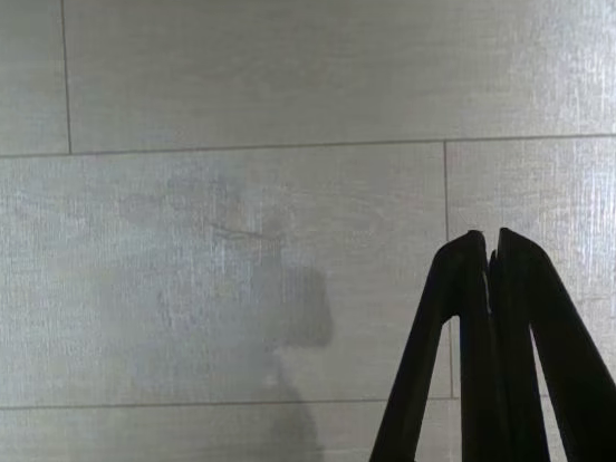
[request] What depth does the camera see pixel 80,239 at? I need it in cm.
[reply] 60.5
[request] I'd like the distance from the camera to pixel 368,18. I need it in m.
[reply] 0.559
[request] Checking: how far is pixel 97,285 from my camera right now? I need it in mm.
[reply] 602
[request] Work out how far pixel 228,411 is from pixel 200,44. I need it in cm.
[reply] 28.4
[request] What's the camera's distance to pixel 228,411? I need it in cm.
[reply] 58.2
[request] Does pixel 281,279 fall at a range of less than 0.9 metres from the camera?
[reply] yes
